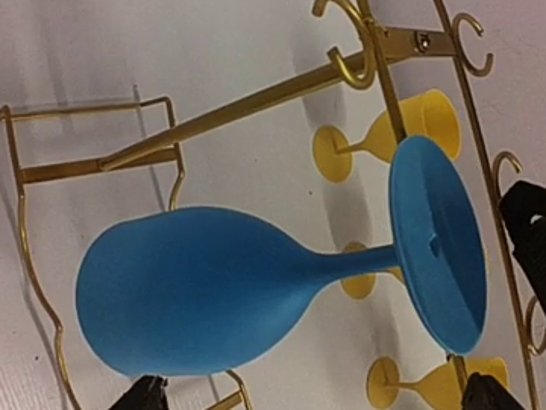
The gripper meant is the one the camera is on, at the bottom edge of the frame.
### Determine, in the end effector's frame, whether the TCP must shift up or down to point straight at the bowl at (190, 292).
You'd move down.

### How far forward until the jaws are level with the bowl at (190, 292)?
Approximately 8.5 centimeters.

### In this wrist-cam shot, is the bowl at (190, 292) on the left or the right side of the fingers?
Confirmed: left.

